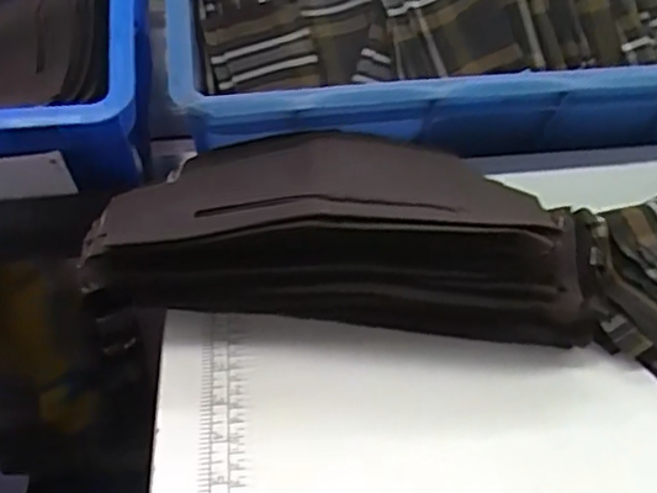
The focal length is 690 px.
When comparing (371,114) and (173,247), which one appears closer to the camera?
(173,247)

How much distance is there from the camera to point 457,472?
36.3 centimetres

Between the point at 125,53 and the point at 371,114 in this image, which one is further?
the point at 125,53

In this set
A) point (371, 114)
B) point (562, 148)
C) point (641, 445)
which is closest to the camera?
point (641, 445)

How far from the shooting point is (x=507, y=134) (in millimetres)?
611

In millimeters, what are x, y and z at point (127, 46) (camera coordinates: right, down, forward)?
(-184, -183, 636)

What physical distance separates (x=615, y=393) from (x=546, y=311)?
0.06 metres

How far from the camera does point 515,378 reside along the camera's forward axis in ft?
1.28

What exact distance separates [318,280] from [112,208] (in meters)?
0.17

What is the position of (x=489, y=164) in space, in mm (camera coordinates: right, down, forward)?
(141, -72, 597)

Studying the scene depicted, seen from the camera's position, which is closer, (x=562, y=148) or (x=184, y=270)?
(x=184, y=270)

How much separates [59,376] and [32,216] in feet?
1.28

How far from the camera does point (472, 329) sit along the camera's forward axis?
0.40 m

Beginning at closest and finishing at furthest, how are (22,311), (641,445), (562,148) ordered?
(641,445)
(562,148)
(22,311)

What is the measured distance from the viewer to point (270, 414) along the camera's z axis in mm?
375

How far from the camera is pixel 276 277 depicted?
0.39m

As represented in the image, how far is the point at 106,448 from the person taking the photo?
986 mm

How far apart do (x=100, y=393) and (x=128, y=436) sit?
0.299 ft

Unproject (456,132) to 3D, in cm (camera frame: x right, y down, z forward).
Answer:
(11.3, -10.0, 60.3)

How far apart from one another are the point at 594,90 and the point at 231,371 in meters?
0.39

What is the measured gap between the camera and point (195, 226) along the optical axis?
0.40 m

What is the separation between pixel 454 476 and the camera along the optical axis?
1.188ft

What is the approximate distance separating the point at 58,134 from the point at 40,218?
10.7 cm
